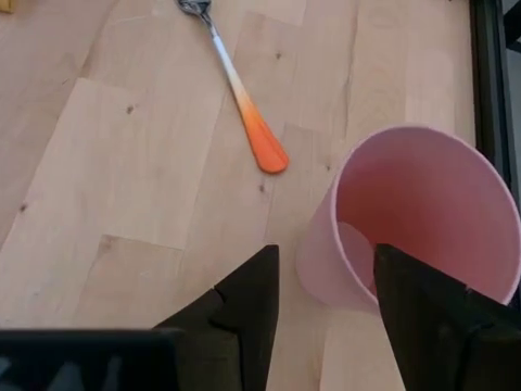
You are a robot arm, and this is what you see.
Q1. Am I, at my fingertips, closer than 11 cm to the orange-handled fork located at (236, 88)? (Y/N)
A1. N

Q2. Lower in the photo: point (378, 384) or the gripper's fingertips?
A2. Point (378, 384)

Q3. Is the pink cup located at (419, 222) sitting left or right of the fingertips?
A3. Right

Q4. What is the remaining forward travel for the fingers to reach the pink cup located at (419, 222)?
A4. Roughly 7 cm

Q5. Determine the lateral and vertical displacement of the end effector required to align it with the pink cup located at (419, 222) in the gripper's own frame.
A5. 6 cm right; 2 cm down

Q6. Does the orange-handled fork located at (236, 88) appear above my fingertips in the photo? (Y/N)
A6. Y

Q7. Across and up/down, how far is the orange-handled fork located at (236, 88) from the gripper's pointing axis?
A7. 5 cm left; 4 cm up

